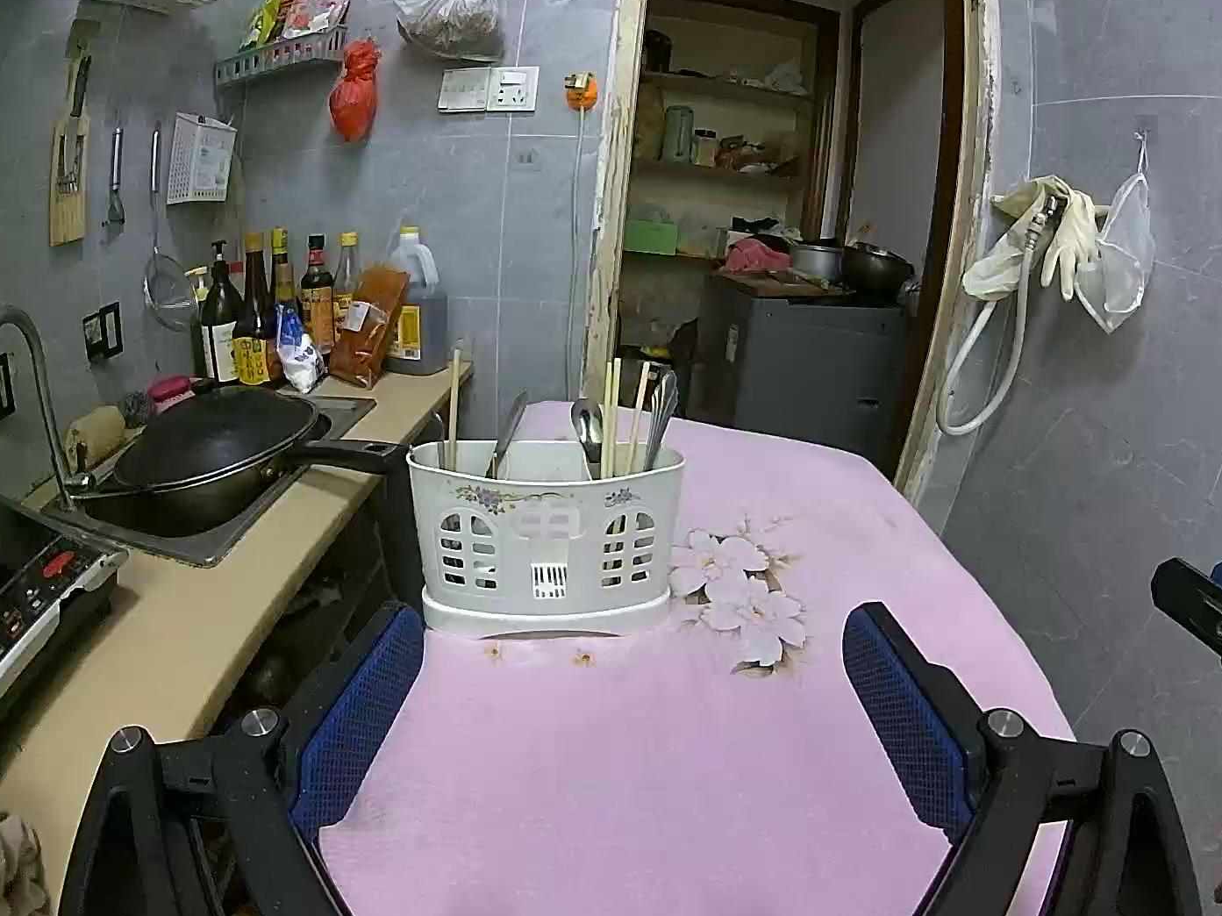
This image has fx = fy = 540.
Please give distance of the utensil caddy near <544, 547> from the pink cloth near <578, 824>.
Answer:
17.4 cm
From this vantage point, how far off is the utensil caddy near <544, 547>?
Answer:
34.3 cm
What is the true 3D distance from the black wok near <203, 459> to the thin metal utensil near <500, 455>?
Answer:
40.4 cm
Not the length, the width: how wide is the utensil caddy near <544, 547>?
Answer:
17.6 cm
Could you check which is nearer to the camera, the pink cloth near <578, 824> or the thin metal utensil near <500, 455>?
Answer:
the pink cloth
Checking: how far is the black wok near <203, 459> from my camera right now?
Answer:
47.4 cm
